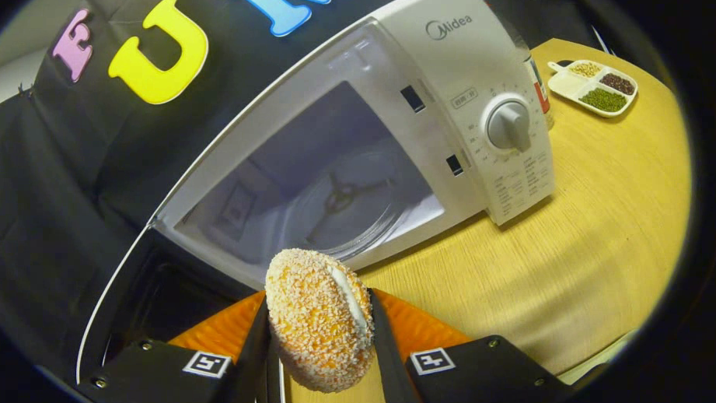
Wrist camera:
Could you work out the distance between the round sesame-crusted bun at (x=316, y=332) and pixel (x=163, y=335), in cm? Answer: Approx. 17.4 centimeters
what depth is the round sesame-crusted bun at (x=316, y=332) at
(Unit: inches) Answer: Approx. 3.8 inches
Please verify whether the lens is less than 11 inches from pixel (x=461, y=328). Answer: Yes
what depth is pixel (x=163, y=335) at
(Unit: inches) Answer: Approx. 5.5 inches
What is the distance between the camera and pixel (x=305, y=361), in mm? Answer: Approx. 91 millimeters
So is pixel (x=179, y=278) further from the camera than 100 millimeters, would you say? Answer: Yes
